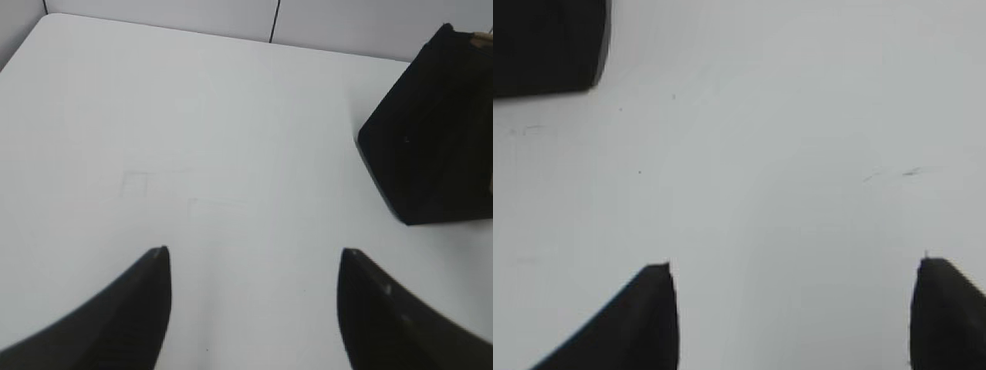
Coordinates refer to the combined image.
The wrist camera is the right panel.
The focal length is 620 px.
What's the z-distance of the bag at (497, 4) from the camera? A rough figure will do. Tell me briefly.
About 39 cm from the camera.
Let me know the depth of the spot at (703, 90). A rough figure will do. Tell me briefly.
About 44 cm from the camera.
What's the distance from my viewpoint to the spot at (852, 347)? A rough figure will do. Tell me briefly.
About 34 cm.
